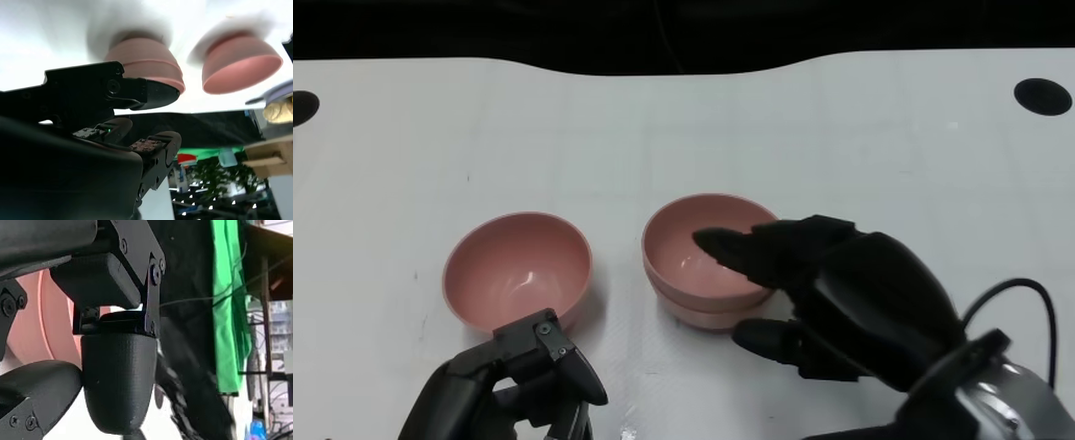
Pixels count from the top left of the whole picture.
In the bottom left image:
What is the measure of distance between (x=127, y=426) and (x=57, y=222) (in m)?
0.077

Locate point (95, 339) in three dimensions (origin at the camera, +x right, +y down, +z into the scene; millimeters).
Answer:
(-17, 3, 139)

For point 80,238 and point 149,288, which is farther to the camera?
point 149,288

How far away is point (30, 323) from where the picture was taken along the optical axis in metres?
0.310

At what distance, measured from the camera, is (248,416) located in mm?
1651

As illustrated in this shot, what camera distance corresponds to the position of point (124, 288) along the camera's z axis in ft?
0.423

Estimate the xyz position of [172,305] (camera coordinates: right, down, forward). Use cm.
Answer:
(6.4, -6.0, 107.4)

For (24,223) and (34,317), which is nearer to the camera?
(24,223)

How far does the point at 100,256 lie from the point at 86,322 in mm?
33

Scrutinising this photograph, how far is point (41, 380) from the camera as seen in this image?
0.398 feet

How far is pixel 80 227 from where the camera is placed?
9.0 centimetres

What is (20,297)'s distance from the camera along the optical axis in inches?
5.44

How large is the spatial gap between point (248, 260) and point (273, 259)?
0.284 feet

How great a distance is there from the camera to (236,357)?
116.5cm

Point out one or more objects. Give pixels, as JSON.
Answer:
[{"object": "bowl", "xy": [45, 314]}]

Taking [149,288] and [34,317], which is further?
[34,317]

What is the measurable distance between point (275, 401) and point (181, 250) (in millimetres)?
2687

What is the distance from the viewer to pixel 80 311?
143 millimetres
